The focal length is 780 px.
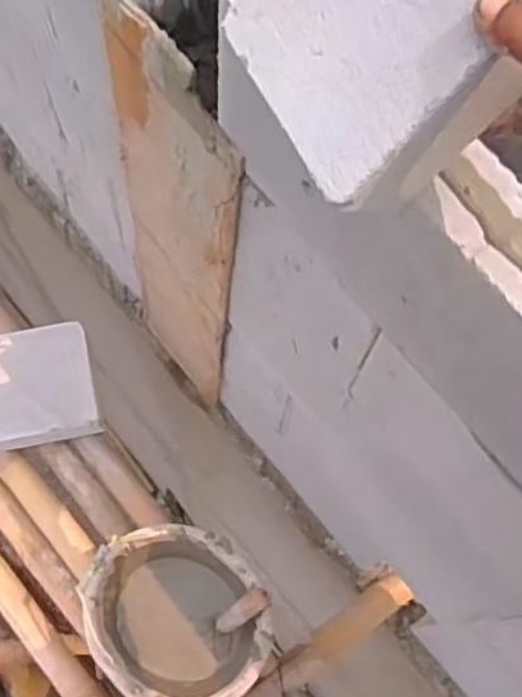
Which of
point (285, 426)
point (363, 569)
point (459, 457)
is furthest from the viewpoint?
point (363, 569)

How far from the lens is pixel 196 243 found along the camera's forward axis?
1.10 m

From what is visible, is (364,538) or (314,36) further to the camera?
(364,538)

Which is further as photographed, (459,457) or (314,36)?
(459,457)

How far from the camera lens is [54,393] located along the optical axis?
1396 mm

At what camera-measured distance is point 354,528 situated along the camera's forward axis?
4.581 ft

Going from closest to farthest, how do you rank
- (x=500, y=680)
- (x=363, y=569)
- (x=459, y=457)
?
(x=459, y=457) < (x=500, y=680) < (x=363, y=569)

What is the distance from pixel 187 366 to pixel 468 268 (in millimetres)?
1037

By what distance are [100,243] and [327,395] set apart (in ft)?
2.58

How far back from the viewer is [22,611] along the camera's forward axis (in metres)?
1.35

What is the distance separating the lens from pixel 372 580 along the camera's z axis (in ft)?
4.88

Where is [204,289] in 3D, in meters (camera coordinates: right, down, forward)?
(-0.086, -0.084, 1.186)

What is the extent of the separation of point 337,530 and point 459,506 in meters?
0.59

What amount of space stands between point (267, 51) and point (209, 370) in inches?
38.56

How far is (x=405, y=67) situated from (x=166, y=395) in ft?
6.57

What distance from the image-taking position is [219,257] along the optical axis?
41.57 inches

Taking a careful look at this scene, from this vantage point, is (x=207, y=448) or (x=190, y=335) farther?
(x=207, y=448)

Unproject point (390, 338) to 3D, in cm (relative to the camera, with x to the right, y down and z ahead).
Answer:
(12.6, -0.7, 78.6)

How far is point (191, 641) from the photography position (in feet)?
4.20

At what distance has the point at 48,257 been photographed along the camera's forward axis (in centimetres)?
284.7

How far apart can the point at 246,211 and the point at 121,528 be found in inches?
29.47

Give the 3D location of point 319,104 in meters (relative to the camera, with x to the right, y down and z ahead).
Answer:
(0.036, -0.150, 0.517)

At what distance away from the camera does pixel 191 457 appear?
2.54 m
